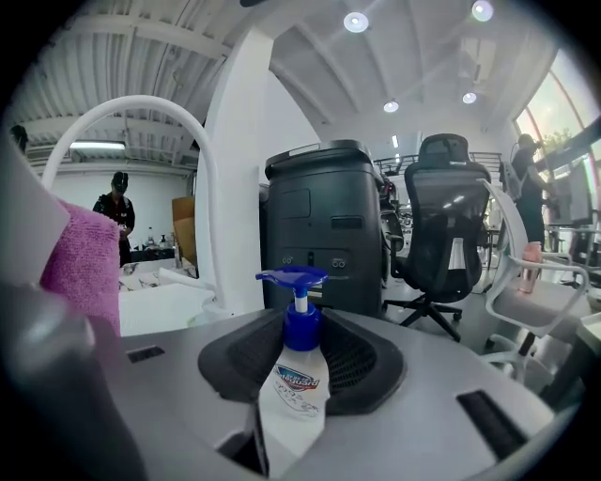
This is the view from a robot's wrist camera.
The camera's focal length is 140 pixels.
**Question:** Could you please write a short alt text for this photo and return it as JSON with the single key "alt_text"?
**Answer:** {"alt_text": "Fisheye view of a bright workshop with a blue-topped pump bottle in front, a black bin-like container, office chairs and people in the background."}

**Question:** Depth-wise, which is further back, the spot at (378, 178) or the spot at (192, 151)?
**Answer:** The spot at (192, 151)

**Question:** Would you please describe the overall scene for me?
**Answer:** This is a wide, fisheye view of a bright indoor workspace with white walls and a high, beamed ceiling. A pump bottle is in the foreground, with a pink-purple cloth to the left and a large black container and office chairs behind it. People can be seen on both the left and right sides of the room.

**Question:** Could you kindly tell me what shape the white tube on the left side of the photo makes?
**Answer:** A tall, rounded arch.

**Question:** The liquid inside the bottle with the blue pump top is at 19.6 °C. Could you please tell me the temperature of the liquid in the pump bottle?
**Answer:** 19.6 °C

**Question:** Work out whether the spot at (388, 162) or the spot at (328, 155) is the more distant one.
**Answer:** The spot at (388, 162)

**Question:** Of the point seen at (324, 225) and the spot at (276, 141), is the latter farther from the camera?
**Answer:** Yes

